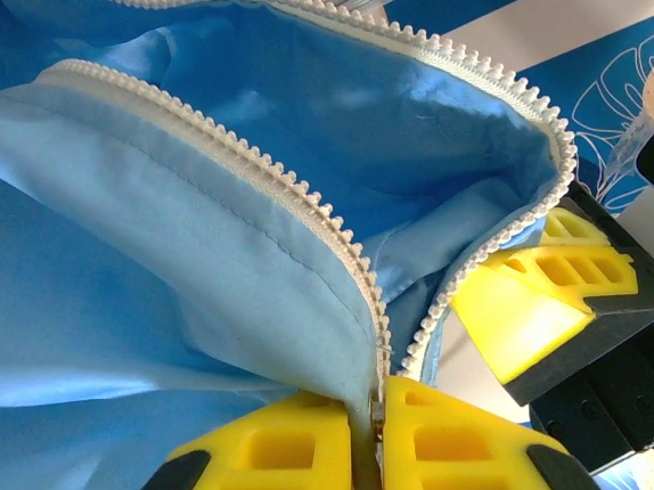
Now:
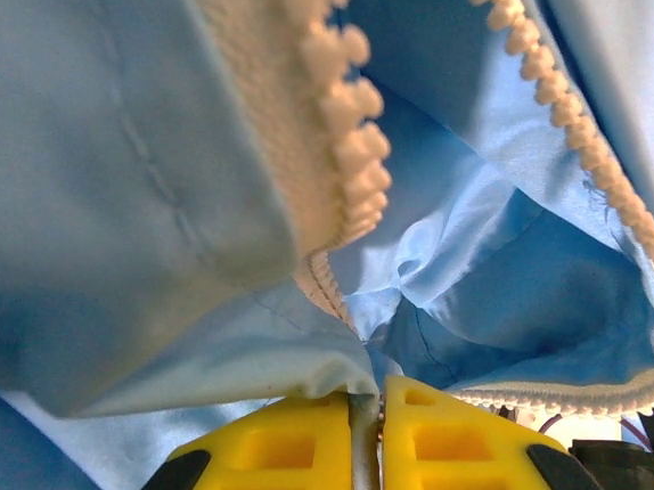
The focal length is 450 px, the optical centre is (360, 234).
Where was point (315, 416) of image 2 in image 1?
on the gripper
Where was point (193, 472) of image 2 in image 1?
on the gripper
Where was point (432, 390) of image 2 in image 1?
on the gripper
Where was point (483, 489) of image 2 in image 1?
on the gripper
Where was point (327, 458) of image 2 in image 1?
on the gripper
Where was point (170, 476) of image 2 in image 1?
on the gripper
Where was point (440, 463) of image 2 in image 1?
on the gripper
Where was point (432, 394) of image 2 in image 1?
on the gripper
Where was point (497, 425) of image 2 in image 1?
on the gripper
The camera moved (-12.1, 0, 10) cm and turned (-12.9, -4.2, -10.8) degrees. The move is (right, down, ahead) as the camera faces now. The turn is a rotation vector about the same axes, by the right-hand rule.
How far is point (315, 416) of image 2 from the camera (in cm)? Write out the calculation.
Same point in image 1: it moves with the camera, so can't triangulate
Depth by eye ≈ 7.4 cm
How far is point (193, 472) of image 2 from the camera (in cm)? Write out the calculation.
Same point in image 1: it moves with the camera, so can't triangulate
Depth by eye ≈ 5.9 cm
